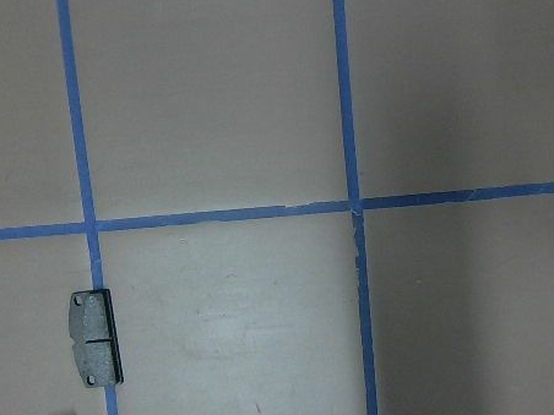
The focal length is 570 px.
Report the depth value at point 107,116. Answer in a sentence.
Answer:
From the viewpoint of this photo, point 107,116 is 20.6 in away.
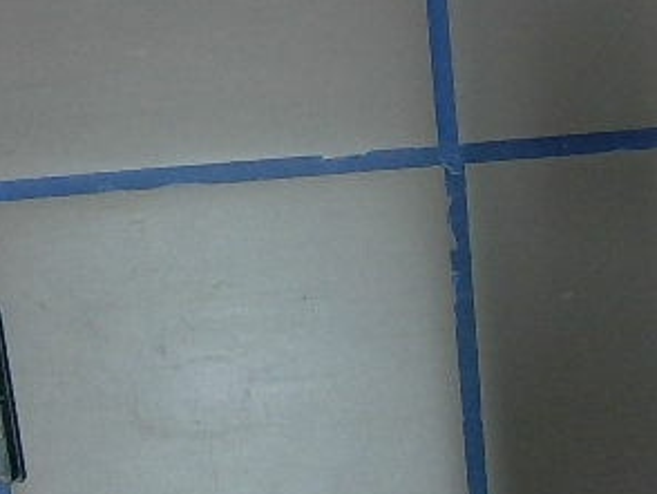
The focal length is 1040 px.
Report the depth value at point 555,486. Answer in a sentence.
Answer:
From the viewpoint of this photo, point 555,486 is 20.4 in away.
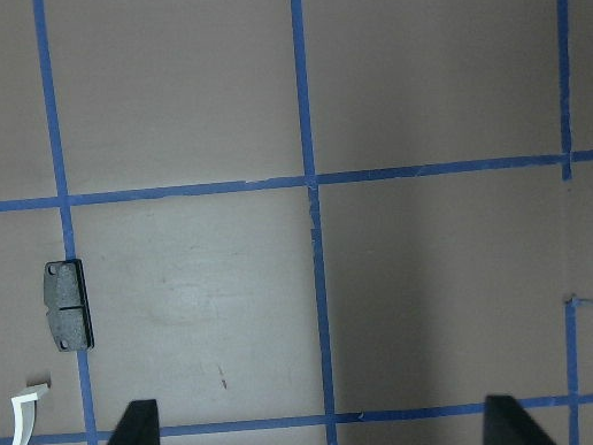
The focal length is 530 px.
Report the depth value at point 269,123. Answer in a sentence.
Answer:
From the viewpoint of this photo, point 269,123 is 19.8 in away.
